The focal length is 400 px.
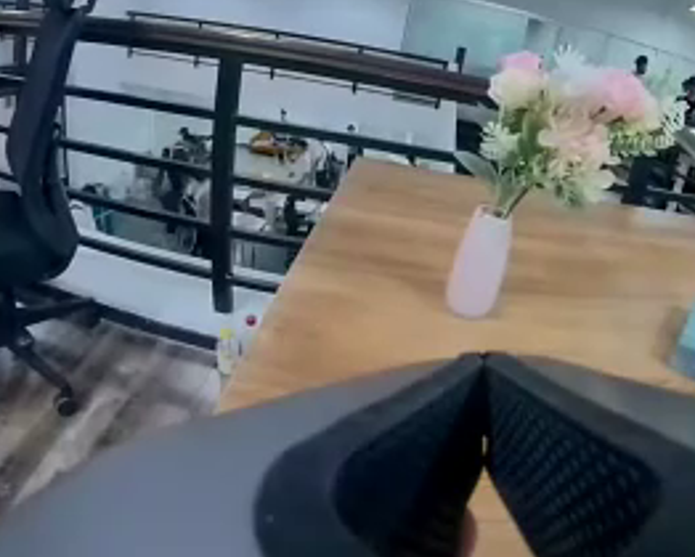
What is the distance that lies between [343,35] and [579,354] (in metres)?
5.828

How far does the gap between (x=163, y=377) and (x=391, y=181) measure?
3.270 feet

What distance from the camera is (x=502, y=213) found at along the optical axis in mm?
375

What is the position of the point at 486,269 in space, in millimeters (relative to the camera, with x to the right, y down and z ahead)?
(145, -6, 412)

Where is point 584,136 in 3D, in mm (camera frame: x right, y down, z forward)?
(180, -104, 256)

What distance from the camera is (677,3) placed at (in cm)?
332.4

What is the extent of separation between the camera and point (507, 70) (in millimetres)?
275

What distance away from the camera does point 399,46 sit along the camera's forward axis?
4994 mm

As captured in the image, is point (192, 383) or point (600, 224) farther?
point (192, 383)

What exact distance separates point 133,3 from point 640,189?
7.339m

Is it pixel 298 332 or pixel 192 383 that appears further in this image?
pixel 192 383

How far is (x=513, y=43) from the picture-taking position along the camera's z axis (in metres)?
4.512

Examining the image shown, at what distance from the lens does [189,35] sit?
99.1 centimetres

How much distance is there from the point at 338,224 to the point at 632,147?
1.418 ft

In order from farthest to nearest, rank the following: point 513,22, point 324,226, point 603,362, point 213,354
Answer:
point 513,22, point 213,354, point 324,226, point 603,362

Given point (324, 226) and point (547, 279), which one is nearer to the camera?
point (547, 279)

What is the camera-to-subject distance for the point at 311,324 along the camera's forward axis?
0.423 meters

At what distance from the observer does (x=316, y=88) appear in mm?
5222

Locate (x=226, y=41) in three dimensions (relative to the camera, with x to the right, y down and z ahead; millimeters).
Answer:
(-362, -609, 983)

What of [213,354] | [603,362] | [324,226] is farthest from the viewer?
[213,354]

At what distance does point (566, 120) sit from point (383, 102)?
5385 millimetres

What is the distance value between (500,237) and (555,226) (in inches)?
14.68

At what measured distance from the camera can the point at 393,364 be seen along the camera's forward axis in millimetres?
383
